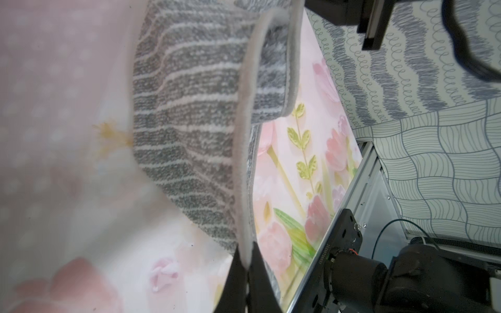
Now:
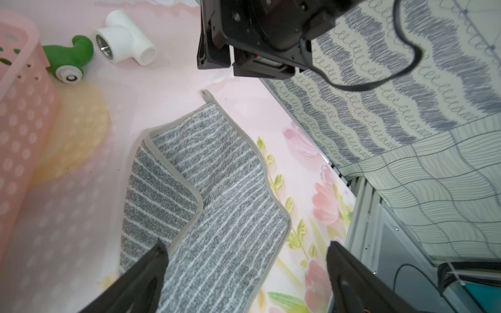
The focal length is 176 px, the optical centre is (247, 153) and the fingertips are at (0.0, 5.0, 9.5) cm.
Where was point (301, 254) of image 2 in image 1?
[309, 186]
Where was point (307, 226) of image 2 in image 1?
[318, 164]
